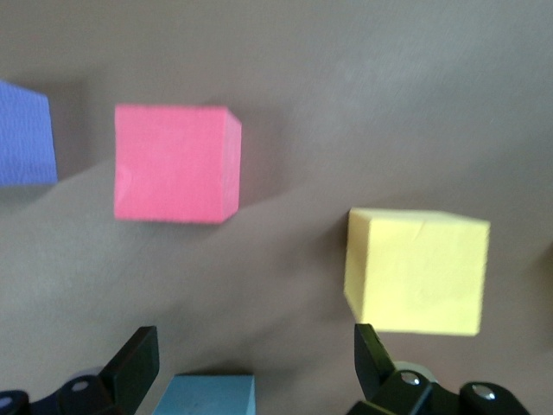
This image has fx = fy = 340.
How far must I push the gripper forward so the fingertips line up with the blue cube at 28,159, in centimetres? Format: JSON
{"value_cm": 5.9}

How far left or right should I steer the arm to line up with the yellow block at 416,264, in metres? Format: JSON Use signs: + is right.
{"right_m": 0.083}

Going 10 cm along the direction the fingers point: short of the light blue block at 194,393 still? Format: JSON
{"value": false}

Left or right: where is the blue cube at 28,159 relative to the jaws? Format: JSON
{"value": "left"}

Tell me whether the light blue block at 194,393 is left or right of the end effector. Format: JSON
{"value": "left"}

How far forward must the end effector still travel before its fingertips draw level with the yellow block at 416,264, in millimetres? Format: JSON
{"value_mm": 14}

